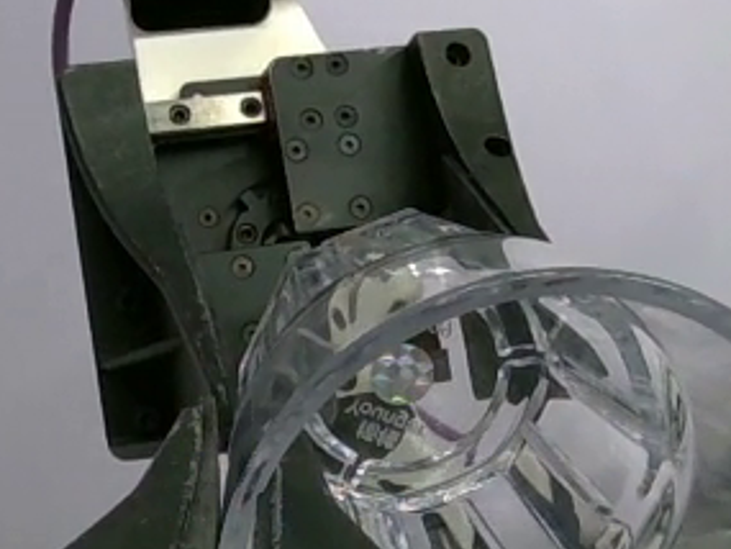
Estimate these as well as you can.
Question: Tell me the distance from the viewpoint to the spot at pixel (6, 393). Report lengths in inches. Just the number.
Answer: 32.3

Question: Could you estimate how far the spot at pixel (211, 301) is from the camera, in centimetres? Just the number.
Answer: 25.8

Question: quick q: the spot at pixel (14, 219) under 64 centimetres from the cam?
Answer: no

